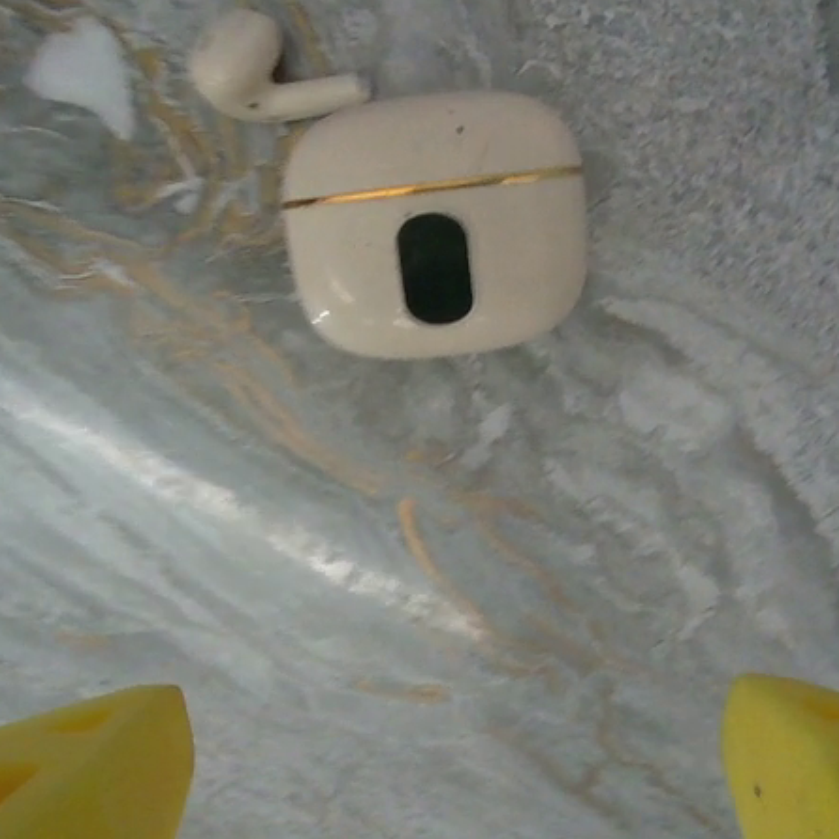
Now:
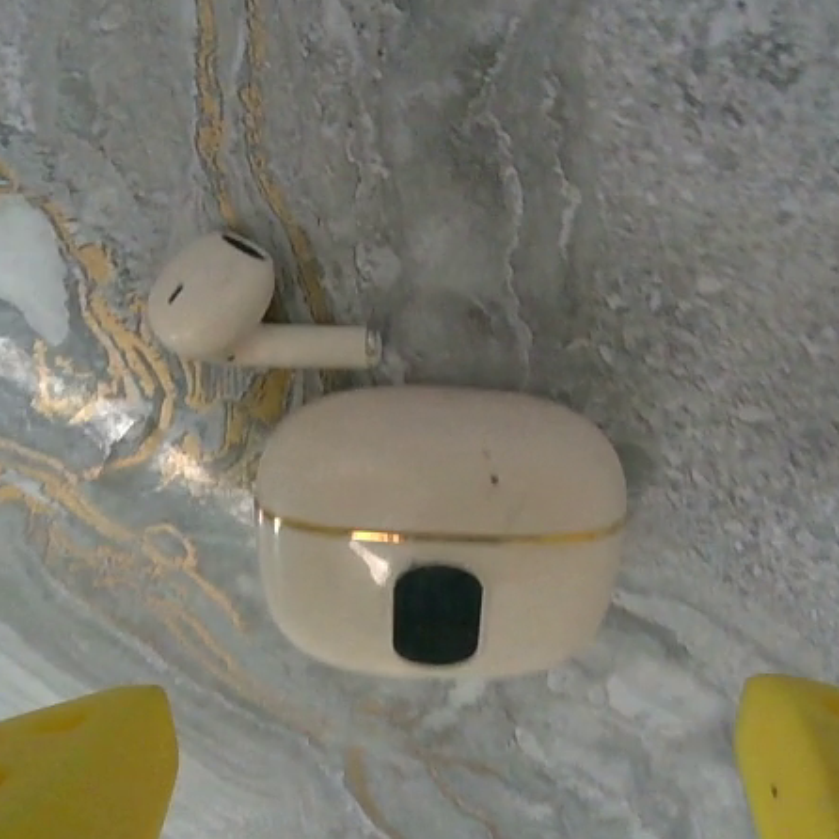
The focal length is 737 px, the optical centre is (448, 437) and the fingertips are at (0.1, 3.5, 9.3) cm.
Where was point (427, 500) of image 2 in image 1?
[409, 157]
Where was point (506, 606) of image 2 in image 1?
[490, 250]
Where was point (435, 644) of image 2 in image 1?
[440, 299]
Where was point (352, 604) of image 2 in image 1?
[365, 266]
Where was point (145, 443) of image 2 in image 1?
[200, 215]
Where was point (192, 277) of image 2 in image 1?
[218, 32]
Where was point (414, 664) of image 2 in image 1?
[428, 326]
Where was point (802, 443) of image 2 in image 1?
[740, 125]
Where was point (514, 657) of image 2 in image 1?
[508, 308]
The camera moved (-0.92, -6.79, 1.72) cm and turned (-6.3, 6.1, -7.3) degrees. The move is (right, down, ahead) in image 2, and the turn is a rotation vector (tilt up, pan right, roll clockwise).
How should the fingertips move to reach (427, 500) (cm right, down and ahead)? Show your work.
In image 1: (409, 157)
Lens distortion: small
Corrected for the turn = (409, 157) rotated by (6.3, -6.1, 7.3) degrees = (369, 49)
Shift in y = 49 - 500 = -451 px
Pixels from centre = 49 - 437 = -388 px
Depth = (focal length * move down - pixels from centre * move ahead) / shift = (737 * (-6.79) - (-388) * 1.72) / (-451) = (-5004.23 - (-667.36)) / (-451) = -4336.87 / (-451) = 9.6 cm
Right of the camera = (x - centre x) * depth / focal length = (427 - 448) * 9.6 / 737 = -0.3 cm
Down from the camera = (y - centre y) * depth / focal length = (500 - 437) * 9.6 / 737 = 0.8 cm
From the fingertips = (right, down, depth) - fingertips = (-0.3, 0.8, 9.6) - (0.1, 3.5, 9.3) = (-0.4, -2.7, 0.3) cm
Would closing now pinch that exact spot? no
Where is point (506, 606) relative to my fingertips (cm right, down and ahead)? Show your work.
In image 1: (490, 250)
Lens distortion: small
Corrected for the turn = (490, 250) rotated by (6.3, -6.1, 7.3) degrees = (441, 164)
Shift in y = 164 - 606 = -442 px
Pixels from centre = 164 - 437 = -273 px
Depth = (focal length * move down - pixels from centre * move ahead) / shift = (737 * (-6.79) - (-273) * 1.72) / (-442) = (-5004.23 - (-469.56)) / (-442) = -4534.67 / (-442) = 10.3 cm
Right of the camera = (x - centre x) * depth / focal length = (506 - 448) * 10.3 / 737 = 0.8 cm
Down from the camera = (y - centre y) * depth / focal length = (606 - 437) * 10.3 / 737 = 2.4 cm
From the fingertips = (right, down, depth) - fingertips = (0.8, 2.4, 10.3) - (0.1, 3.5, 9.3) = (0.7, -1.1, 1.0) cm
Would closing now pinch that exact spot? maybe
